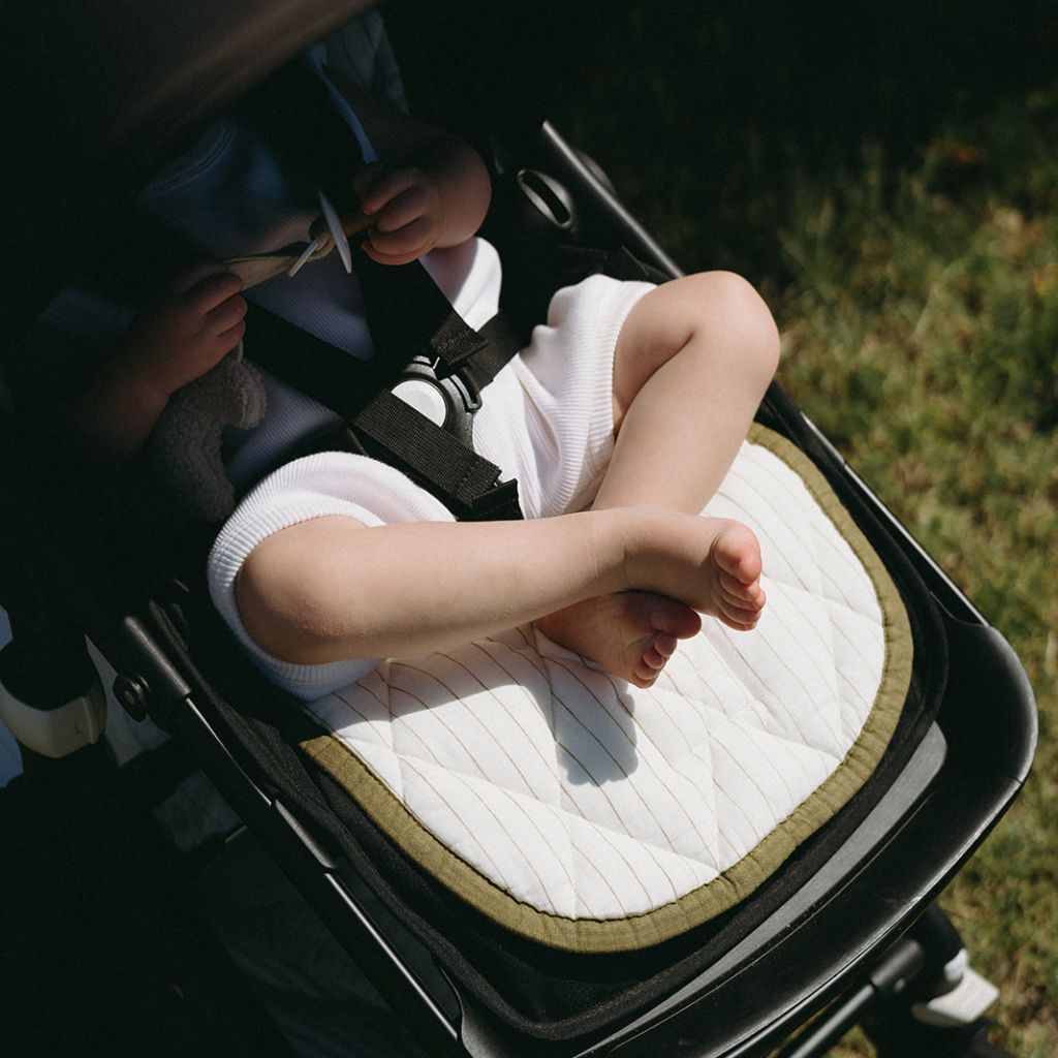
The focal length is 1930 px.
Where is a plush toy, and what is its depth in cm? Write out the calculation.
Location: (204, 438)
Opposite edges: (178, 515), (239, 345)
Apparent size = sqrt((239 - 178)**2 + (515 - 345)**2) = 181 px
True size ~ 8.5 cm
Depth = focal length * true size / apparent size = 1930 * 8.5 / 181 = 90.6 cm
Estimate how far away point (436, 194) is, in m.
0.945
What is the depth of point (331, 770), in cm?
85.9
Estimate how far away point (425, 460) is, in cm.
93.2
